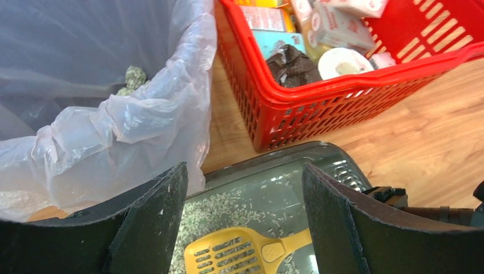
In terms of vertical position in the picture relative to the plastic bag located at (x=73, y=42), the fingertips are further down.
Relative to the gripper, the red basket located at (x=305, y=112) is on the right.
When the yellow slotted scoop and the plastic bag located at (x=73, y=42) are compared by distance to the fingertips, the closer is the yellow slotted scoop.
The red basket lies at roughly 30.2 cm from the camera.
